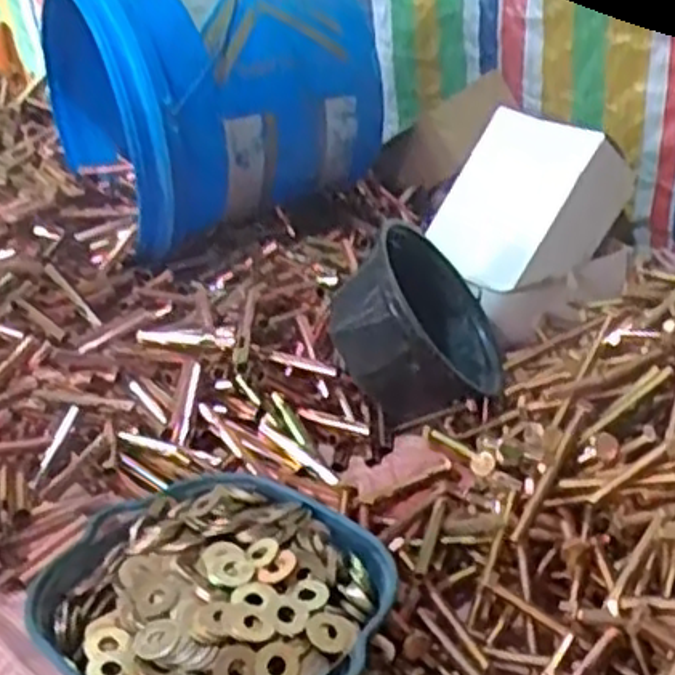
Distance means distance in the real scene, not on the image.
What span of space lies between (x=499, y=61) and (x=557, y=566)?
703 mm

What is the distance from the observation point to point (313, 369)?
32.76 inches

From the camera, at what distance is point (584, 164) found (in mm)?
866

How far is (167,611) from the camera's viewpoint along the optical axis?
0.52 metres

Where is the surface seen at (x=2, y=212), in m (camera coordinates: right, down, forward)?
(-0.348, -0.129, 1.014)

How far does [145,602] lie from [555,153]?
566 millimetres

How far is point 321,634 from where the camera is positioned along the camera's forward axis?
520 millimetres

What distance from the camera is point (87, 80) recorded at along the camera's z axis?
1081 mm

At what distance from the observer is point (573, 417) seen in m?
0.63

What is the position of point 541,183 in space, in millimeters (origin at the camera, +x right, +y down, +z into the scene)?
(187, -140, 885)

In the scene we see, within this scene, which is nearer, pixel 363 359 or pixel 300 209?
pixel 363 359

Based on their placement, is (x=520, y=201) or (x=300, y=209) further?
(x=300, y=209)

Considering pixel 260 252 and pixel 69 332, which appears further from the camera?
pixel 260 252

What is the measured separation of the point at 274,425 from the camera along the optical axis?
0.78 meters

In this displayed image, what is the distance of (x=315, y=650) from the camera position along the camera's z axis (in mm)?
510

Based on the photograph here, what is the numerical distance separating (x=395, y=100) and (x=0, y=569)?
0.83 metres

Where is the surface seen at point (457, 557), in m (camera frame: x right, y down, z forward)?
(0.084, 0.153, 0.658)

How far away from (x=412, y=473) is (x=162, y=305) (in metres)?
0.32

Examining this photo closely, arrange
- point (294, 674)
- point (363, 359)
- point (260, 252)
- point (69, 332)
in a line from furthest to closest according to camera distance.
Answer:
1. point (260, 252)
2. point (69, 332)
3. point (363, 359)
4. point (294, 674)

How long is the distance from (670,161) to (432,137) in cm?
26.7

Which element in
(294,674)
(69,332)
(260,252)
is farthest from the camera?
(260,252)

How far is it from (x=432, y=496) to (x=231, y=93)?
0.43m

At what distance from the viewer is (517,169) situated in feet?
2.98
